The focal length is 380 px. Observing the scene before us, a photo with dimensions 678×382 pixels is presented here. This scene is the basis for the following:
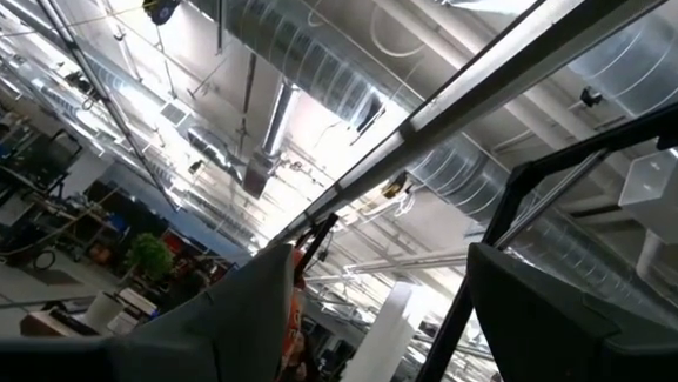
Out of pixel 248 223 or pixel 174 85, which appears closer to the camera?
pixel 174 85

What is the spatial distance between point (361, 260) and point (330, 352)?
4.656ft

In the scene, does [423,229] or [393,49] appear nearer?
[393,49]

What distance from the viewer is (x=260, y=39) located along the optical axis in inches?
93.50

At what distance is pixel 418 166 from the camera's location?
2.606m

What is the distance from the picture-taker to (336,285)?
234.08 inches

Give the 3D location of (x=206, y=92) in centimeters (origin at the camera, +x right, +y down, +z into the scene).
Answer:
(-155.7, -115.9, 452.3)

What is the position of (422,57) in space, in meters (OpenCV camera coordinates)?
(0.512, -0.819, 2.318)

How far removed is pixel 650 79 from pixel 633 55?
0.381 ft

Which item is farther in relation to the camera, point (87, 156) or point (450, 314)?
point (87, 156)

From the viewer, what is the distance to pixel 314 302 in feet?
18.669

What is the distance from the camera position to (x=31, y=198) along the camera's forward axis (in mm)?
4961

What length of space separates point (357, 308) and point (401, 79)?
4153 millimetres

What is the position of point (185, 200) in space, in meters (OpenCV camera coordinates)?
(-2.352, 0.146, 5.884)

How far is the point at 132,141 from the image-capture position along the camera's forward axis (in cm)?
558.2

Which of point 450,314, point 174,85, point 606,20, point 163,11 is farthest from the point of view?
point 174,85

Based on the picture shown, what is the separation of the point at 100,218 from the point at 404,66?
202.26 inches

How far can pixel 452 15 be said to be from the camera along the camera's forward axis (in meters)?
1.891

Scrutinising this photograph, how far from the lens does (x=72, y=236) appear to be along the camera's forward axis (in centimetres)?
544.8

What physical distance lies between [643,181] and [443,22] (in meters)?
1.372

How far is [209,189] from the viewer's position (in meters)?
5.923

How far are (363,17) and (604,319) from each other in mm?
2524

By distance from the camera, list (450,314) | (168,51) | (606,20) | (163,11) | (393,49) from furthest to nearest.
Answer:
(168,51), (163,11), (393,49), (606,20), (450,314)
